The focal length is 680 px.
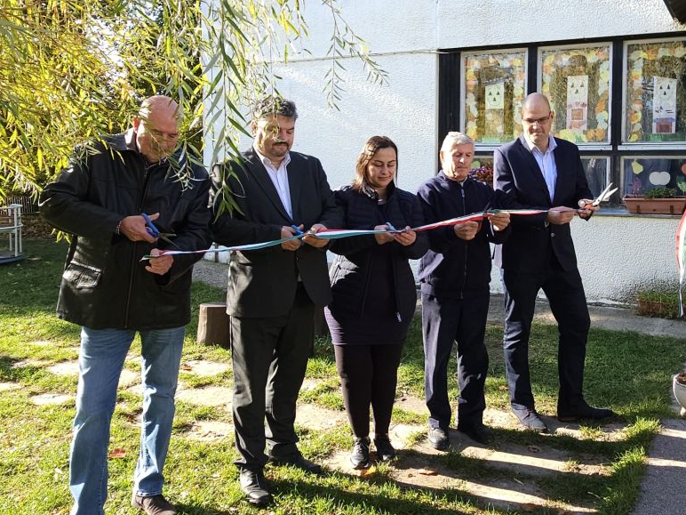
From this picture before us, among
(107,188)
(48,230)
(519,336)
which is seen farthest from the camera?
(48,230)

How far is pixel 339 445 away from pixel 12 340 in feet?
14.6

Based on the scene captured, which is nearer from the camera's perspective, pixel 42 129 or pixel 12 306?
pixel 42 129

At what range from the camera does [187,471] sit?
4.05 m

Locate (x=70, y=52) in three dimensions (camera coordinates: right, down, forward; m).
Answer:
(-1.04, -0.78, 2.59)

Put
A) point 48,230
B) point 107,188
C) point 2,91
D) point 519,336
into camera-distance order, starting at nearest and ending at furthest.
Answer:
point 2,91
point 107,188
point 519,336
point 48,230

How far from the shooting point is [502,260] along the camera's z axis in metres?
4.79

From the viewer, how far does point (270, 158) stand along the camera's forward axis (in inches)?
154

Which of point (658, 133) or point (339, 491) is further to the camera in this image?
point (658, 133)

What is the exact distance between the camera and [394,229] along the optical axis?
13.1ft

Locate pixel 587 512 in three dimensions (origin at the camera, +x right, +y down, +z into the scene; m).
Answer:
(1.27, 1.33, 3.51)

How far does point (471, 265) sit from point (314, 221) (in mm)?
1108

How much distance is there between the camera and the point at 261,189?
151 inches

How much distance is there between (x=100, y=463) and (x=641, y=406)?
146 inches

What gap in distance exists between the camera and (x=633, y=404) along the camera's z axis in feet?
16.3

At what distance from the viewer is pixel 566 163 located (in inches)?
188

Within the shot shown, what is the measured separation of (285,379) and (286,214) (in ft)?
3.17

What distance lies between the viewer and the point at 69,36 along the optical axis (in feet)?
8.49

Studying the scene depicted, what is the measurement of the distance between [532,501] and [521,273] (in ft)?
5.18

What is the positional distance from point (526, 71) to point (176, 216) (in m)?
6.68

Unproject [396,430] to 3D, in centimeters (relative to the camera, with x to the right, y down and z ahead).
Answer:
(37, 120, 471)

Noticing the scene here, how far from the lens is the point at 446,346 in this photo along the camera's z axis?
4.42 metres

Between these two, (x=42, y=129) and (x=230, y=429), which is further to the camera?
(x=230, y=429)
